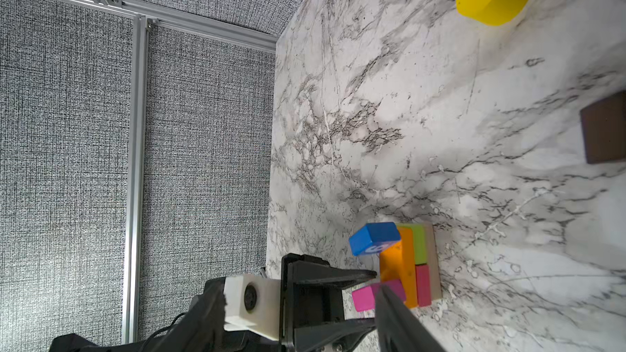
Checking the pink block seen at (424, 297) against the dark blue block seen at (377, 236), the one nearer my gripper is the dark blue block.
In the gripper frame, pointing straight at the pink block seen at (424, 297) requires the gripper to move down.
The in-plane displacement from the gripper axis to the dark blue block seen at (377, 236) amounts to 63 mm to the right and 41 mm down.
